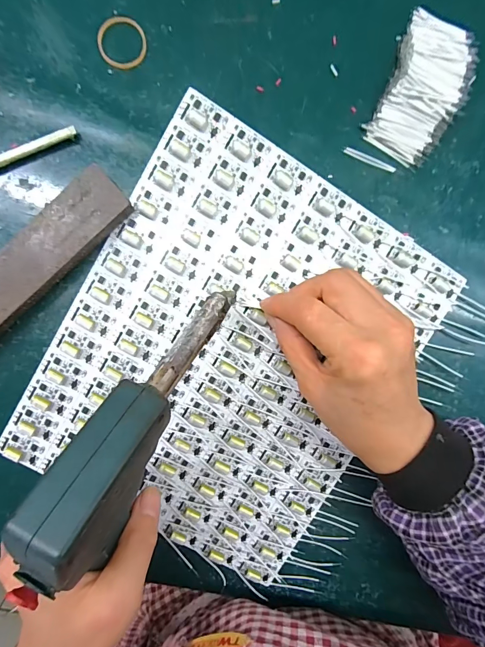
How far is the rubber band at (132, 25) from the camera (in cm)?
22.5
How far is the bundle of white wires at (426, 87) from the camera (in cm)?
23.7
